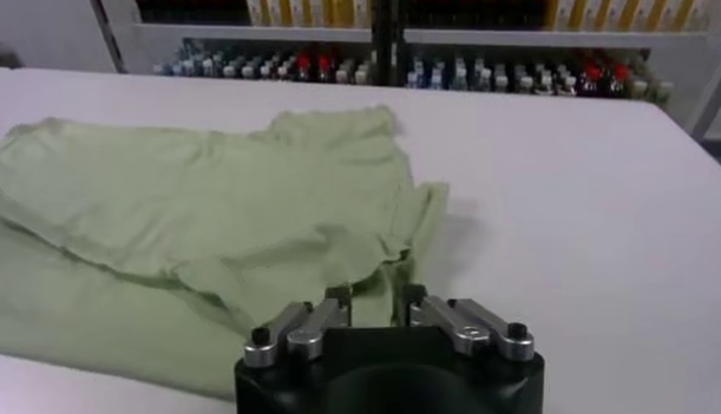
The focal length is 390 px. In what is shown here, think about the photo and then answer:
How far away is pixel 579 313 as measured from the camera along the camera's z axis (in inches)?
11.88

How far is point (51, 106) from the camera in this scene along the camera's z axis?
64.3 cm

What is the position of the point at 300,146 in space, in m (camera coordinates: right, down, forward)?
(-0.078, -0.078, 0.512)

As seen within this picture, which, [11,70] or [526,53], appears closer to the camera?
[11,70]

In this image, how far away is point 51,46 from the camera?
7.440ft

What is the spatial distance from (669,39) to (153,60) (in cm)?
176.9

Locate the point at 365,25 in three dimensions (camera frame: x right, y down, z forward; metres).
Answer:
(0.016, -0.598, 1.288)

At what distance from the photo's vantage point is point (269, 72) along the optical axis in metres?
1.451

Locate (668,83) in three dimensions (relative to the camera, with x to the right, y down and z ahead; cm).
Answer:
(98.3, -39.5, 122.3)

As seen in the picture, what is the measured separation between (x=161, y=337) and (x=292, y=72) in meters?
1.313

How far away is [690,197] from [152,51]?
1.730 m

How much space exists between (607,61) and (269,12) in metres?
1.207

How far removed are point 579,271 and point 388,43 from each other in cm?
105.7

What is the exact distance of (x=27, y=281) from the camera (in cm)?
34.1

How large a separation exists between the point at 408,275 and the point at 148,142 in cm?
41.2

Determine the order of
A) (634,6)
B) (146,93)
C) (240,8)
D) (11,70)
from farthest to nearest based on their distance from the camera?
(240,8), (634,6), (11,70), (146,93)

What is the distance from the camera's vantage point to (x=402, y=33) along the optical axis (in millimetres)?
1240

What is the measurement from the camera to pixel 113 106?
25.02 inches

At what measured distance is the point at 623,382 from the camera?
25.8cm

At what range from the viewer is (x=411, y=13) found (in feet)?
4.106

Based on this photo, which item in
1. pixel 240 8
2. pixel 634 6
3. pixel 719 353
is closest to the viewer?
pixel 719 353

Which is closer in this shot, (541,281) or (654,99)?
(541,281)

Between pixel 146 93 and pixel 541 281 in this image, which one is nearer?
pixel 541 281
